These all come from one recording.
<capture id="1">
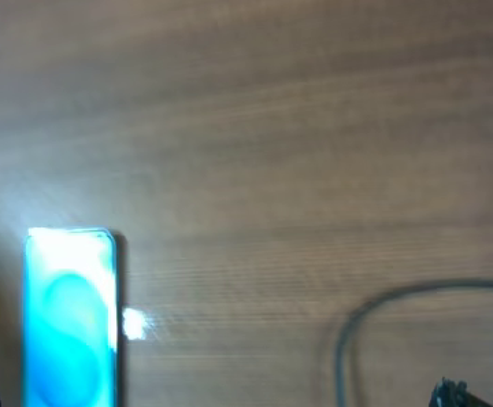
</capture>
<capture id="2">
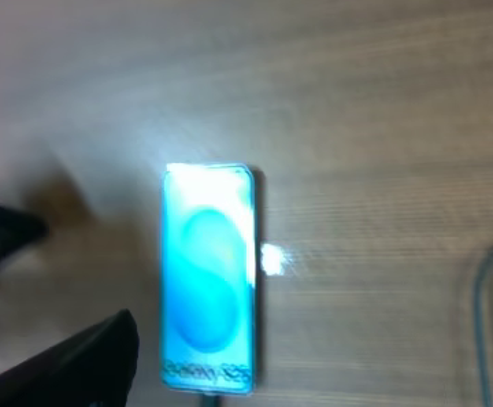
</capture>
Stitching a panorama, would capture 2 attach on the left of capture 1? Yes
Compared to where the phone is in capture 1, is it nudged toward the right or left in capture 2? Right
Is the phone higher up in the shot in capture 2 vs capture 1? Yes
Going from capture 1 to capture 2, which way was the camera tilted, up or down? Down
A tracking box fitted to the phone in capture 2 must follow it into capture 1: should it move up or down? Down
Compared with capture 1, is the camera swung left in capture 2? Yes
